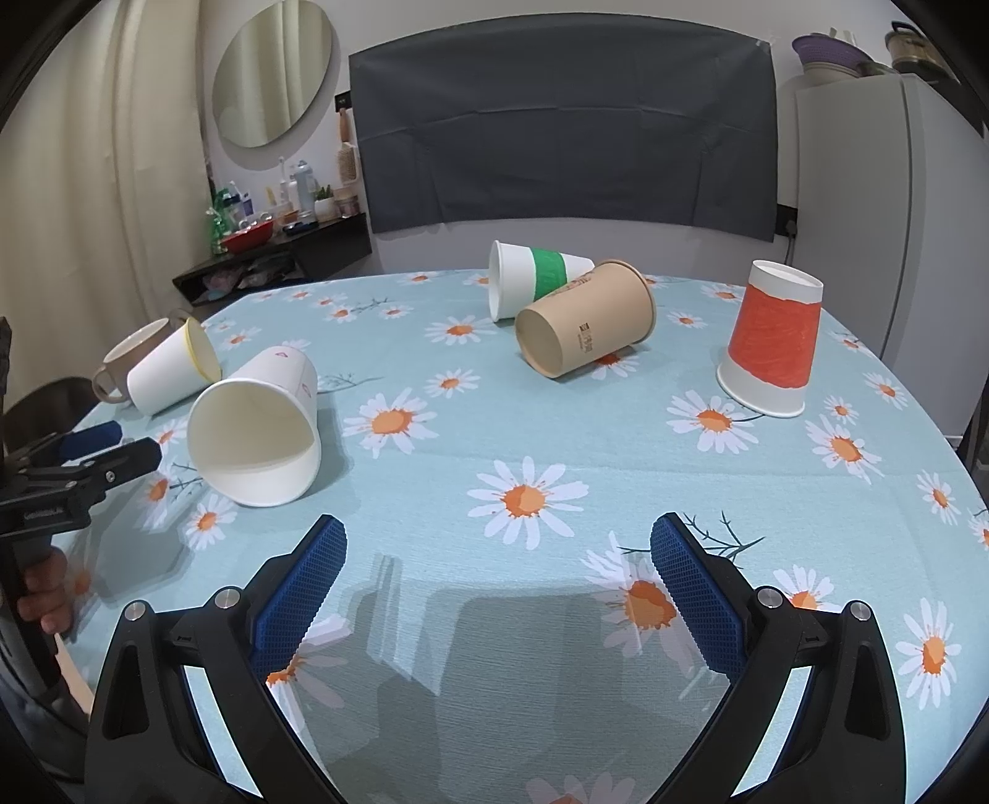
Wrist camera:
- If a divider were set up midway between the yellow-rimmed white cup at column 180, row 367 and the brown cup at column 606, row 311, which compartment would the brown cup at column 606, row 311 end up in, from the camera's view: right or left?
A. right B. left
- A
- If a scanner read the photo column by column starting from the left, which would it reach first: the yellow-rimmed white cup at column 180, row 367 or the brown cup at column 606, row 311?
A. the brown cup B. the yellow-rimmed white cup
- B
